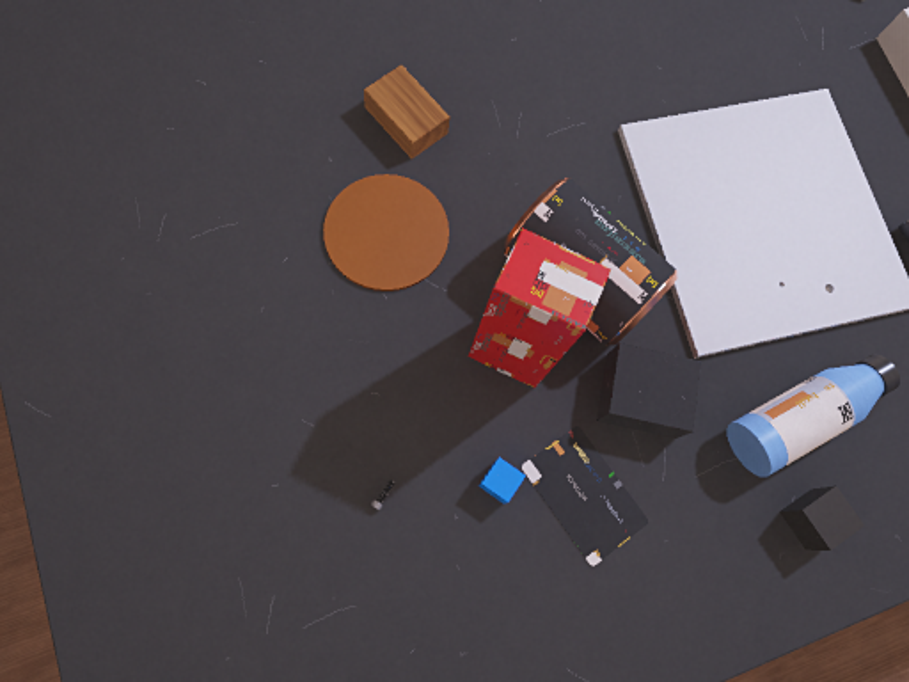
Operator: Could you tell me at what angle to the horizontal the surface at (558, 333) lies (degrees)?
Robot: 90 degrees
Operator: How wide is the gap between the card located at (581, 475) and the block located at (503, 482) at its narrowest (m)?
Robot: 0.005 meters
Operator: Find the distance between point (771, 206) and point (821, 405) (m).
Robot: 0.176 meters
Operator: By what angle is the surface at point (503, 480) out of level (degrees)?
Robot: 0 degrees
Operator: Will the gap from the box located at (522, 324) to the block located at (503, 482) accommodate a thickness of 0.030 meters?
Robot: yes
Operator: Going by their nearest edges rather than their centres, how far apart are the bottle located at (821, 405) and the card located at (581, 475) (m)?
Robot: 0.085 meters
